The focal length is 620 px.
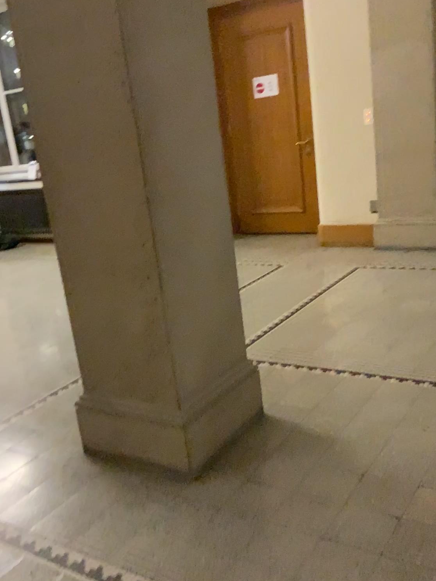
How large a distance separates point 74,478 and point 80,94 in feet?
5.05

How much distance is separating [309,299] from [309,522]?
8.23 ft

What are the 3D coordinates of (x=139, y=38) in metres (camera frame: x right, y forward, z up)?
(-0.27, 2.16, 0.88)

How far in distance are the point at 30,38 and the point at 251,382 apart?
5.53ft

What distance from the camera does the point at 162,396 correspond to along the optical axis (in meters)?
2.48

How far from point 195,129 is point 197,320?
0.76m

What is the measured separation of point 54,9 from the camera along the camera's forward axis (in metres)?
2.24

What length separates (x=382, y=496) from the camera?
7.26 ft

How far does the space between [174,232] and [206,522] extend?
3.48ft

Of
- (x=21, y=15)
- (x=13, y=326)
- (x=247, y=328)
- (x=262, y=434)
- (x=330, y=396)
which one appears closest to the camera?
(x=21, y=15)

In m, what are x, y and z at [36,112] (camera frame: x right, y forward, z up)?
(-0.71, 2.43, 0.70)

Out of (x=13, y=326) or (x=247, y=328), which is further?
(x=13, y=326)

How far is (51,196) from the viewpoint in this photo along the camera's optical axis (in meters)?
2.57

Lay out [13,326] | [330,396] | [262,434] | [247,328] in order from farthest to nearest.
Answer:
[13,326] → [247,328] → [330,396] → [262,434]

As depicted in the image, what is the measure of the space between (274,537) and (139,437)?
0.78 metres

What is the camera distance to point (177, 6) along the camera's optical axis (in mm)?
2292

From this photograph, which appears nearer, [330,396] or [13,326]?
[330,396]

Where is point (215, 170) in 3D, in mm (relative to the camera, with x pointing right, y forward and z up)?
(-10, 2580, 498)

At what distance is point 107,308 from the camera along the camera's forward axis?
254cm

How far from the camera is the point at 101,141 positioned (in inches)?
90.4

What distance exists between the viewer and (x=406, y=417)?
8.98ft

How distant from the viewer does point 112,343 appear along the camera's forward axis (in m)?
2.59
